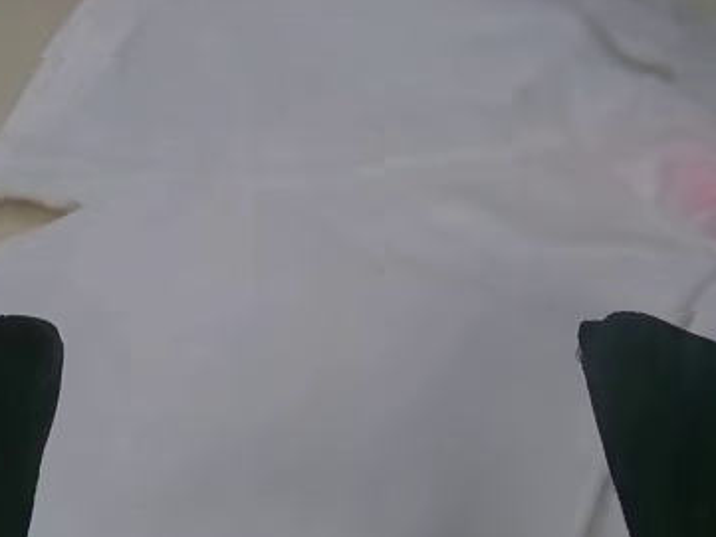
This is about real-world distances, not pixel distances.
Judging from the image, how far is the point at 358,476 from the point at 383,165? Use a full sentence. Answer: A string stretched from the point at 358,476 to the point at 383,165 would measure 14.9 cm.
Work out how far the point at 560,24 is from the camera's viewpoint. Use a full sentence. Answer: The point at 560,24 sits 39.5 cm from the camera.
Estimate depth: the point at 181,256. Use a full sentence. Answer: The distance from the camera to the point at 181,256 is 30.0 cm.
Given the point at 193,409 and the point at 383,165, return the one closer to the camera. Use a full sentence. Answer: In this photo, of the point at 193,409 and the point at 383,165, the one closer to the camera is the point at 193,409.
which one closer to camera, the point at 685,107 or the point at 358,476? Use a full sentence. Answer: Weighing the point at 685,107 against the point at 358,476 for camera distance, the nearer is the point at 358,476.
